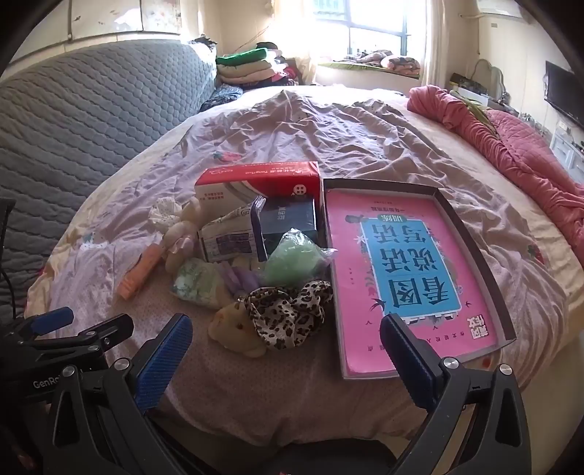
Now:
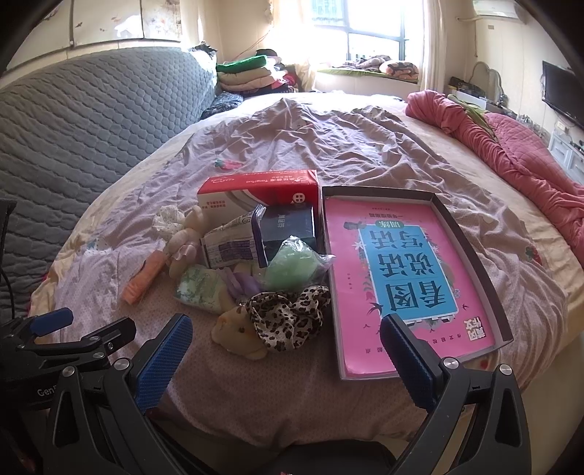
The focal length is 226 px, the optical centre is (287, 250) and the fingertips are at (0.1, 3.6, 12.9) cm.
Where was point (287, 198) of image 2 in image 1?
[287, 189]
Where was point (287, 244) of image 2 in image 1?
[288, 237]
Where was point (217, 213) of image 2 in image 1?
[215, 205]
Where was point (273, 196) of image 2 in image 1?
[273, 187]
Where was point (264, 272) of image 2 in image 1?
[264, 266]
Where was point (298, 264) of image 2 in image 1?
[299, 258]
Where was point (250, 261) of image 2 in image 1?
[249, 254]
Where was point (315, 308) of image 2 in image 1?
[316, 305]
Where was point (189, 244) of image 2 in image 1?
[186, 237]
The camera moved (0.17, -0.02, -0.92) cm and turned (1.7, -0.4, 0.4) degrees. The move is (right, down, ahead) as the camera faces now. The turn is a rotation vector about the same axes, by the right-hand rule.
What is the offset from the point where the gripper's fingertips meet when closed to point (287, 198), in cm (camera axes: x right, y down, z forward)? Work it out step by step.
Same point in image 1: (287, 189)
Lens distortion: small
Corrected for the turn = (287, 189) rotated by (-1.7, 0.4, -0.4) degrees = (288, 196)
Parallax in y = 196 - 198 = -2 px, too small to triangulate
Estimated depth ≈ 29.9 cm
Right of the camera ≈ -0.1 cm
Down from the camera ≈ -7.0 cm
Offset = (right, down, depth) - fingertips = (-0.1, -7.0, 29.9) - (0.1, 3.6, 12.9) = (-0.2, -10.6, 17.0) cm
Between the fingers? no
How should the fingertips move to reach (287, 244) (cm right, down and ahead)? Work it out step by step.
Same point in image 1: (288, 237)
Lens distortion: small
Corrected for the turn = (288, 237) rotated by (-1.7, 0.4, -0.4) degrees = (290, 244)
Parallax in x = 290 - 287 = 3 px, too small to triangulate
Estimated depth ≈ 22.4 cm
Right of the camera = (x - centre x) * depth / focal length = (287 - 287) * 22.4 / 226 = 0.0 cm
Down from the camera = (y - centre y) * depth / focal length = (244 - 250) * 22.4 / 226 = -0.6 cm
Offset = (right, down, depth) - fingertips = (0.0, -0.6, 22.4) - (0.1, 3.6, 12.9) = (-0.1, -4.2, 9.5) cm
Between the fingers? no
